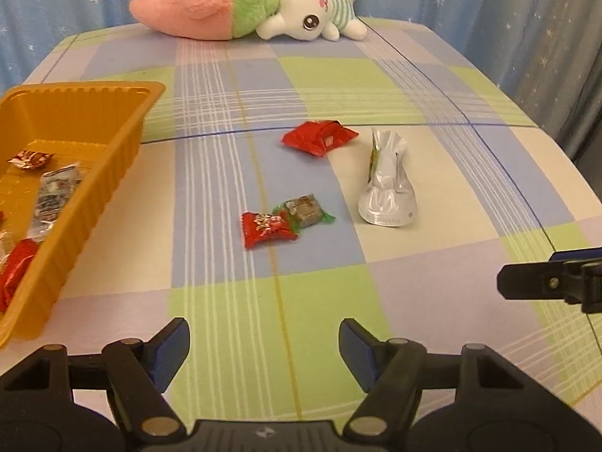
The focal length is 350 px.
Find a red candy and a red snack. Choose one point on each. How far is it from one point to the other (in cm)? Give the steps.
Red candy: at (315, 138), depth ≈ 32.5 cm
Red snack: at (259, 228), depth ≈ 27.2 cm
Difference across the image ≈ 10.2 cm
Depth difference = 32.5 − 27.2 = 5.3 cm
Distance = √(difference across the image² + depth difference²) = √(10.2² + 5.3²) = 11.5 cm
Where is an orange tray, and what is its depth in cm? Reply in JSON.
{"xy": [90, 124], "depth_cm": 33.2}
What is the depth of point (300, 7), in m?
0.46
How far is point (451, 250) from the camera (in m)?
0.28
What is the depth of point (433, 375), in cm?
8.1
